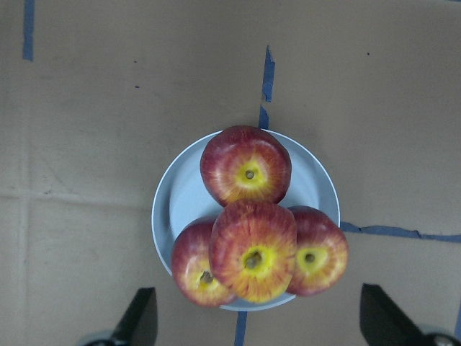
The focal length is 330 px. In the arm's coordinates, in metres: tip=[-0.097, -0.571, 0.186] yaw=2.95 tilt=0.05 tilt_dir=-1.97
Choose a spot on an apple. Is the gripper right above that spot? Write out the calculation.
Apple: pixel (245, 163)
Where the gripper would land: (250, 259)
Offset right in the image ≈ 0.001 m
Offset up in the image ≈ 0.060 m
Image right, in the arm's axes = (cos(yaw), sin(yaw)) = (cos(2.95), sin(2.95)) = (-0.982, 0.190)
Image up, in the arm's axes = (-sin(yaw), cos(yaw)) = (-0.190, -0.982)
Move = offset right × image right + offset up × image up = 0.001 × (-0.982, 0.190) + 0.060 × (-0.190, -0.982) = (-0.012, -0.059) m
Goal = tip + move = (-0.097, -0.571) + (-0.012, -0.059) = (-0.109, -0.630) m
Length of the move = √((-0.012)² + (-0.059)²) = 0.060 m
Lined up (within 0.02 m)? 0.060 ≥ 0.02, so no
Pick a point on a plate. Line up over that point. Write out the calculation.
Plate: pixel (183, 200)
Where the gripper would land: (250, 259)
Offset right in the image ≈ -0.061 m
Offset up in the image ≈ 0.024 m
Image right, in the arm's axes = (cos(yaw), sin(yaw)) = (cos(2.95), sin(2.95)) = (-0.982, 0.190)
Image up, in the arm's axes = (-sin(yaw), cos(yaw)) = (-0.190, -0.982)
Move = offset right × image right + offset up × image up = -0.061 × (-0.982, 0.190) + 0.024 × (-0.190, -0.982) = (0.055, -0.035) m
Goal = tip + move = (-0.097, -0.571) + (0.055, -0.035) = (-0.042, -0.606) m
Length of the move = √(0.055² + (-0.035)²) = 0.065 m
Already lined up (within 0.02 m)? 0.065 ≥ 0.02, so no
